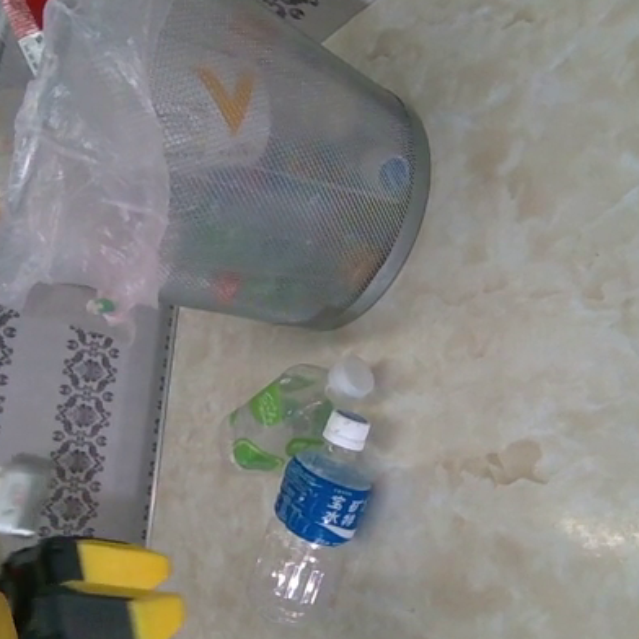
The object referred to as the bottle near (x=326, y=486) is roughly 16.2 centimetres long.
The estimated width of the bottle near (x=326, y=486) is 5.9 centimetres.
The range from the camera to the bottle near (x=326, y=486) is 44.6 centimetres.
